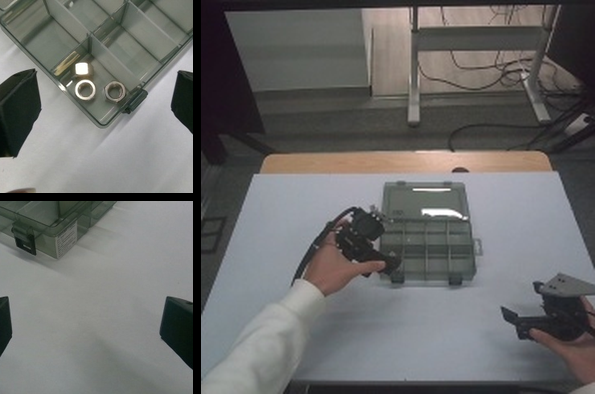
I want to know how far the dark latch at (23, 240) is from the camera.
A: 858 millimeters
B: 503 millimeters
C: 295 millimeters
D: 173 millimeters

D

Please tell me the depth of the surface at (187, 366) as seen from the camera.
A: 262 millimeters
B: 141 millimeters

B

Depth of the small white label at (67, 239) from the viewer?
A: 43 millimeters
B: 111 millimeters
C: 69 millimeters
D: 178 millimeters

D

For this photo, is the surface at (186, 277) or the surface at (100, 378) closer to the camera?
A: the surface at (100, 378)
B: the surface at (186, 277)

A

